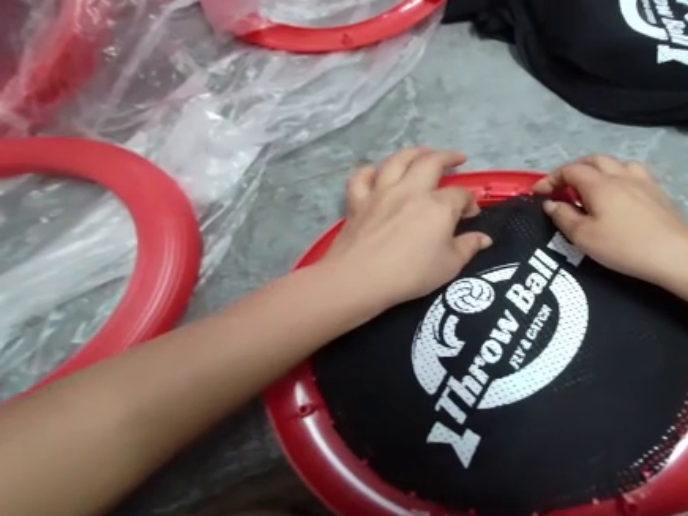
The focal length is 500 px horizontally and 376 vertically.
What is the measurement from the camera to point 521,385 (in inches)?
11.70

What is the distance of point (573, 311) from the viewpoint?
11.94 inches

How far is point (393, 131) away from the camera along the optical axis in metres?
0.42

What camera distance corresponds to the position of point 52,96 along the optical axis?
0.43m

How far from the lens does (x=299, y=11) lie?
1.589 feet

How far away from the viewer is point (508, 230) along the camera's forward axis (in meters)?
0.34

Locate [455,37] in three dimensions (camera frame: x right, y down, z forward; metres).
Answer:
(0.108, -0.293, 0.450)

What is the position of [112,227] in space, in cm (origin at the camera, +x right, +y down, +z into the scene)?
(-16.6, -3.6, 43.2)

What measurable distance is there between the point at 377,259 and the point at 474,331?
0.09m

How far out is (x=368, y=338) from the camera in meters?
0.34

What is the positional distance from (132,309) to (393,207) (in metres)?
0.20

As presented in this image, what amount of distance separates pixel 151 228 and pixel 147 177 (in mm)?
60

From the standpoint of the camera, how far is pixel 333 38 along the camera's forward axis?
492 millimetres

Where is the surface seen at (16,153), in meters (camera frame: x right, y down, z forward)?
(-0.248, -0.114, 0.454)

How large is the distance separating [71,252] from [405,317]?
253 millimetres

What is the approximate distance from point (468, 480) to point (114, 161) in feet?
1.25

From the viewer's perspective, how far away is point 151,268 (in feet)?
1.28
